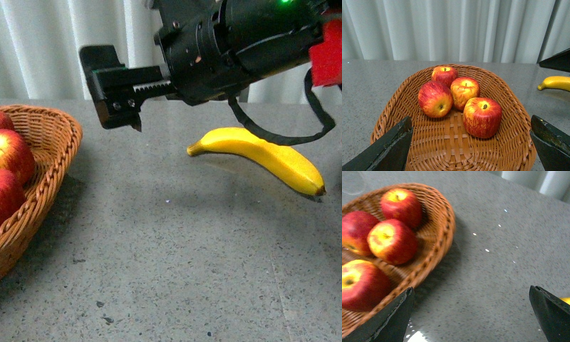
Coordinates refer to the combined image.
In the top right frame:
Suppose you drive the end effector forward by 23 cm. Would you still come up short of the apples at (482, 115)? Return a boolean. false
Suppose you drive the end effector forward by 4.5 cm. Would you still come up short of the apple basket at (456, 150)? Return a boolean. true
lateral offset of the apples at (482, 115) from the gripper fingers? 3.5 cm to the right
